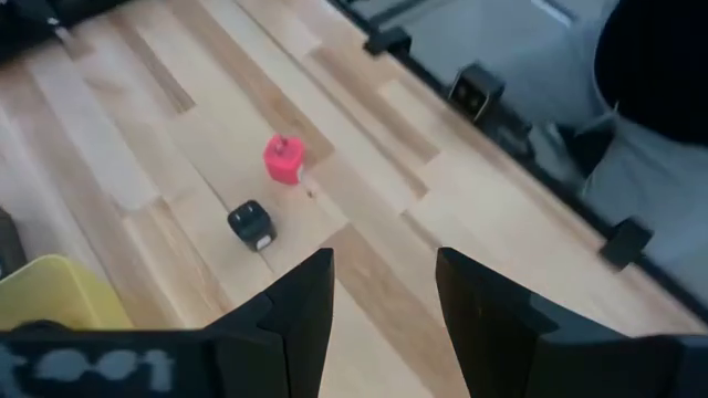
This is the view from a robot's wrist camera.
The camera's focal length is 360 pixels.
A gripper closing on the black plug cube located at [249, 219] needs an opening of about 3.2cm.
